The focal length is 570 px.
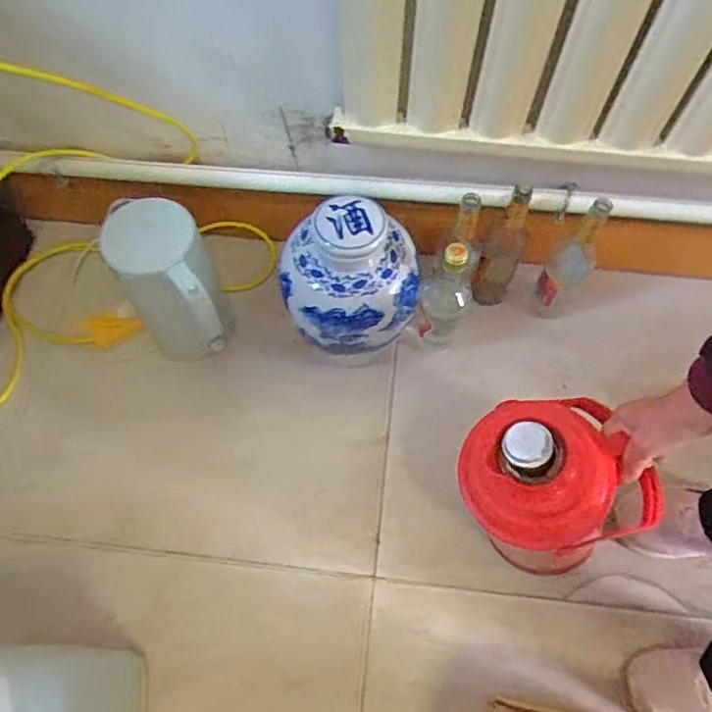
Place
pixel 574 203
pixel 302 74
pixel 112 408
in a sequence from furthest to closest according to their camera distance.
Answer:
pixel 112 408
pixel 574 203
pixel 302 74

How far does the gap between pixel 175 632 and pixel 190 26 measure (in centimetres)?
76.4

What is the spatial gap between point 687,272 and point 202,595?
96.0cm

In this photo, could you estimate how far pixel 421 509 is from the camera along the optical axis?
2.854 feet

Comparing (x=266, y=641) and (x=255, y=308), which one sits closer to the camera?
(x=266, y=641)

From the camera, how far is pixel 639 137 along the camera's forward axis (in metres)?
0.745

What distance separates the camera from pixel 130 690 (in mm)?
754

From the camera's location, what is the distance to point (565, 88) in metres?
0.699

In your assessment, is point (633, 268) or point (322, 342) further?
point (633, 268)

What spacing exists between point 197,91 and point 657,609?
0.950m

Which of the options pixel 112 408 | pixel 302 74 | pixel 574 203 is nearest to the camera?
pixel 302 74

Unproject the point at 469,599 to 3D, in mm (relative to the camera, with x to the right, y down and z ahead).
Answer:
(161, 346, 815)

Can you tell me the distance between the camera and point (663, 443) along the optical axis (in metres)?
0.539

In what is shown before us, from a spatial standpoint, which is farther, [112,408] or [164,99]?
[112,408]

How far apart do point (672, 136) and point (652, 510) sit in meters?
0.472

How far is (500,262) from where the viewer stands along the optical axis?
94.7 centimetres

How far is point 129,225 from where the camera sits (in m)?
0.776

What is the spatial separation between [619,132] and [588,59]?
0.393 feet

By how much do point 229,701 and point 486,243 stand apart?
0.753m

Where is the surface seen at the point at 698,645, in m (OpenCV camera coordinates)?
(0.455, 0.385, 0.762)

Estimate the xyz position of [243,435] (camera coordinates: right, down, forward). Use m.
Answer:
(-0.175, 0.125, 0.894)

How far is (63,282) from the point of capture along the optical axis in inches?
43.48

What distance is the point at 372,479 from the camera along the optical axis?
89.1cm
